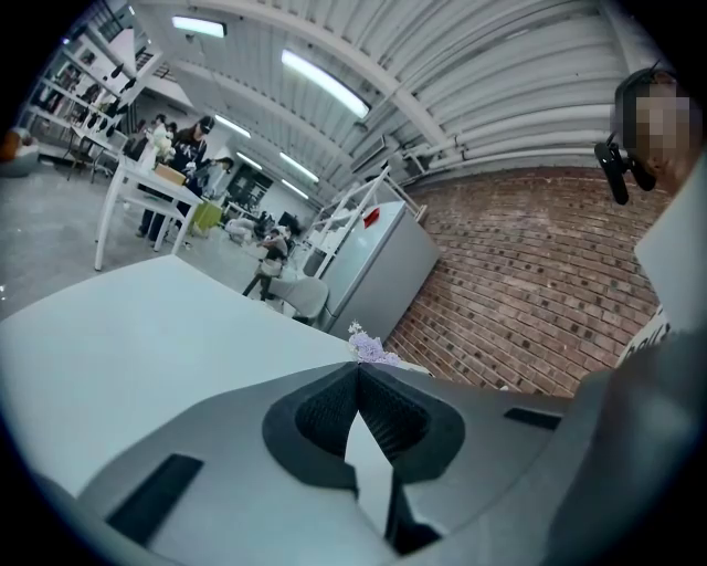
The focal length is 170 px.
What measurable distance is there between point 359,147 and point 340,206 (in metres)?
1.394

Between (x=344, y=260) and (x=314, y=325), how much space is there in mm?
527

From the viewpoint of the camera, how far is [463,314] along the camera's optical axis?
977mm

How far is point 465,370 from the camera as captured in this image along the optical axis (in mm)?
797

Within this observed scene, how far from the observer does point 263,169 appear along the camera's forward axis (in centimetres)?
365.8

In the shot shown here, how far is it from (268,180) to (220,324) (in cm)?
495.9

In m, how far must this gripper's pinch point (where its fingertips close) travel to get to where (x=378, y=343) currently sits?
0.462

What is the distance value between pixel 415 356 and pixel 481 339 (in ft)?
1.492

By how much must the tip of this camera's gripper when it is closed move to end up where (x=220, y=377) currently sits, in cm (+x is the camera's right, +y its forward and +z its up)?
(-21.8, 8.6, -9.7)

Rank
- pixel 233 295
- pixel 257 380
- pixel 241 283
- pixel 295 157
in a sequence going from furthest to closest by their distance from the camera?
pixel 295 157, pixel 241 283, pixel 233 295, pixel 257 380

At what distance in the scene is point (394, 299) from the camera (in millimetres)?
1196

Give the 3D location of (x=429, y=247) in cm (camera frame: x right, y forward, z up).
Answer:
(54.8, 118.6, 25.3)

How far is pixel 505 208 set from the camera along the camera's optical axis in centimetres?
100.4

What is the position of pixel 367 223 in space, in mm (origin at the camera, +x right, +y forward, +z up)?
(83, 1204, 423)

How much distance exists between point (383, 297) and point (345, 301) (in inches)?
11.23

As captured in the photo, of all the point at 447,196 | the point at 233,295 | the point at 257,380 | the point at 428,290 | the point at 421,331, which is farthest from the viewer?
the point at 447,196

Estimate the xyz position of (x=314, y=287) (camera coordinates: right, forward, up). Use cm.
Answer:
(-30.2, 118.6, -5.3)

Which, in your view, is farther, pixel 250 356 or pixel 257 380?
pixel 250 356

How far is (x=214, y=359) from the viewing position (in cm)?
21.5

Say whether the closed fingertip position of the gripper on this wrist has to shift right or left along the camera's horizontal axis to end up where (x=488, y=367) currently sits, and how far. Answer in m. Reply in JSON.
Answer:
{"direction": "right", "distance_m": 0.713}

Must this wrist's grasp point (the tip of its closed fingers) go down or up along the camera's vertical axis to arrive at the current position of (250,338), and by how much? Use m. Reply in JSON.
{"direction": "down", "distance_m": 0.073}

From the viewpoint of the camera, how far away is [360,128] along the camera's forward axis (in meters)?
1.634

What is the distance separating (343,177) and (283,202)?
1651mm

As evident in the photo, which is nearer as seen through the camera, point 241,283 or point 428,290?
point 428,290

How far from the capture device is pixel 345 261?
1.242 m

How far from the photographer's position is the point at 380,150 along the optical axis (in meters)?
2.019

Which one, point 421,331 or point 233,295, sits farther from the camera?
point 421,331
